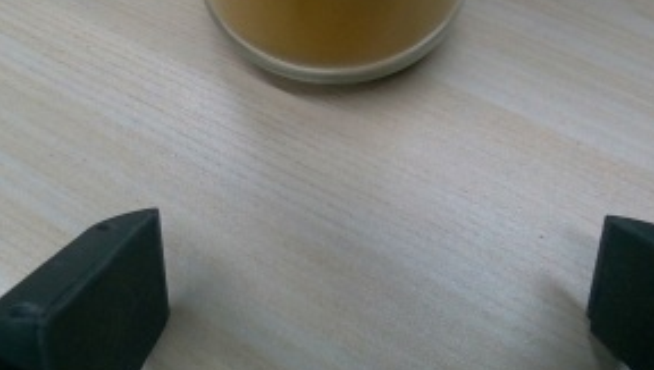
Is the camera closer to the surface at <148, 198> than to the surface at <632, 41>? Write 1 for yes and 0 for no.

1

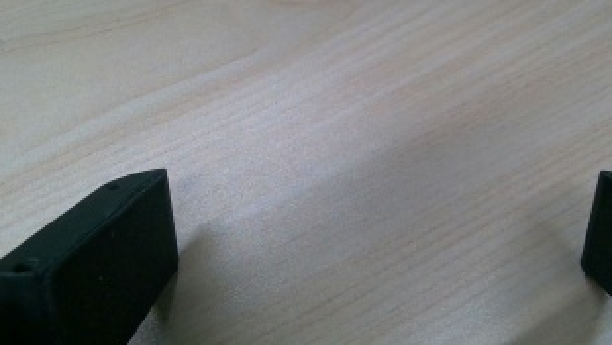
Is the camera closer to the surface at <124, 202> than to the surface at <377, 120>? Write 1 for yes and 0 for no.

1

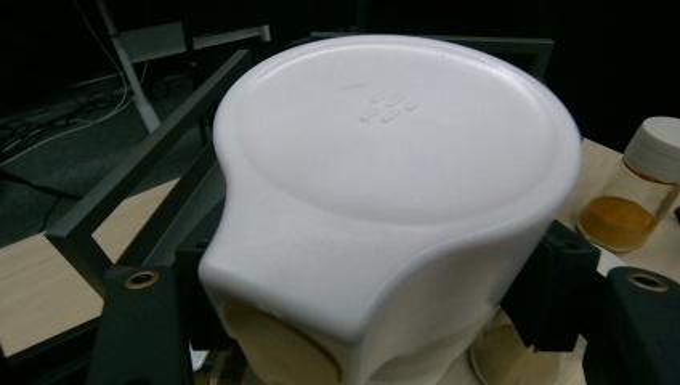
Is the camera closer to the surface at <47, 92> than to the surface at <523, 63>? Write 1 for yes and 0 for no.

0

